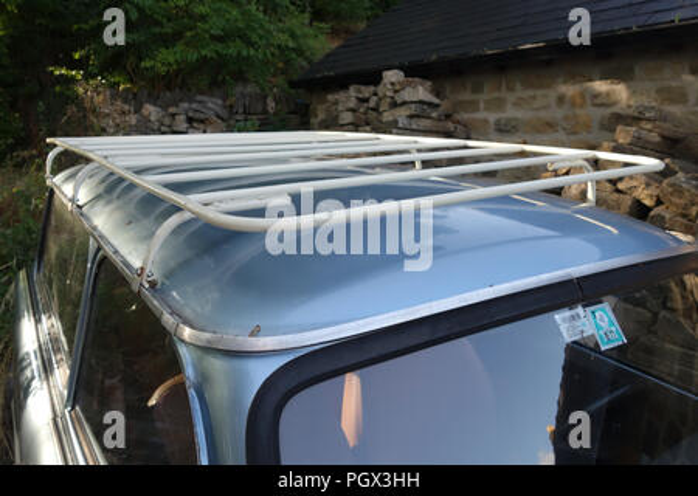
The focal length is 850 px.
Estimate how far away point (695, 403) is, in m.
1.334
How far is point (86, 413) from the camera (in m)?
1.464
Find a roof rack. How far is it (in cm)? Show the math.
Pixel: (312, 155)
Edge pixels: (47, 174), (661, 165)
Apparent span = sqrt((661 - 47)^2 + (174 - 165)^2) = 614 px
Physical span: about 120.0 cm
Depth = focal length * physical span / apparent span = 850 * 120.0 / 614 = 166.1 cm
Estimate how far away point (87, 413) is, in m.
1.460
